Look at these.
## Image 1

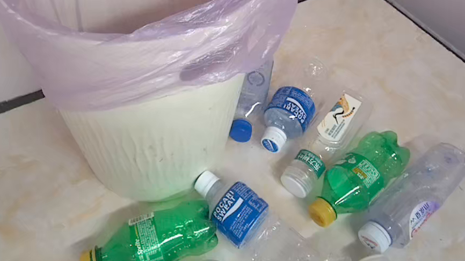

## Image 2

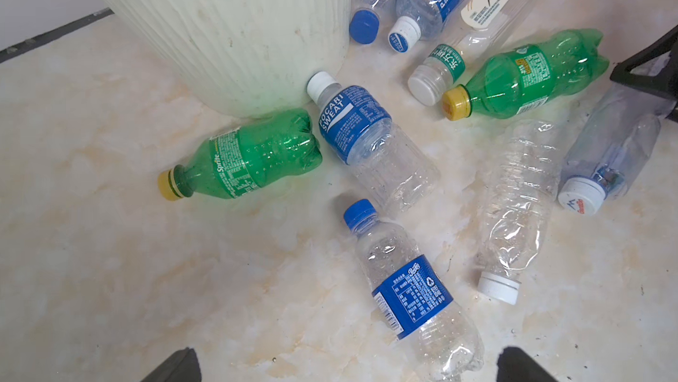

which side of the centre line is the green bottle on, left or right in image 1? right
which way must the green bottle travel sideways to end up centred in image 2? left
